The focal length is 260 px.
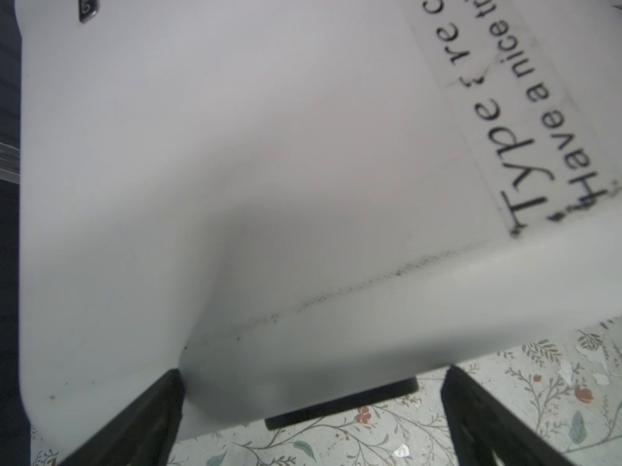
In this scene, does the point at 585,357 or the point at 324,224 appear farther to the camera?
the point at 585,357

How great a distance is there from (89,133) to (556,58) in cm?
18.9

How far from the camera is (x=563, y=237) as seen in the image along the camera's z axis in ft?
0.21

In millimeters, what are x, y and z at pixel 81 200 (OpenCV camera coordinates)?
(-107, -14, 123)

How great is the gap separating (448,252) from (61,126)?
193 millimetres

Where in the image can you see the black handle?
(342, 399)

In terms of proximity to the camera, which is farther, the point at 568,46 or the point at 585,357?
the point at 585,357

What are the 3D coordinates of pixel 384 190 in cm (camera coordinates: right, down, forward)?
(2.3, -1.2, 8.1)

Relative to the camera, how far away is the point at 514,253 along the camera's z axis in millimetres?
68

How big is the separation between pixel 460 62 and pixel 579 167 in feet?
0.14

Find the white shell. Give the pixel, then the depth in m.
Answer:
(262, 161), 0.096 m

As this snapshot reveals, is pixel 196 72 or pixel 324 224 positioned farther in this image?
pixel 196 72

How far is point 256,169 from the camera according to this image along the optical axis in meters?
0.10

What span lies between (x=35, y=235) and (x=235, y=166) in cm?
11.2

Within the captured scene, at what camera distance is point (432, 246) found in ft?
0.24

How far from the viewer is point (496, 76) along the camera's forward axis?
7.7 centimetres

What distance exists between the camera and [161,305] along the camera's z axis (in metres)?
0.10

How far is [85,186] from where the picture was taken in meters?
0.12

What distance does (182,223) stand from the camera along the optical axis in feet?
0.34
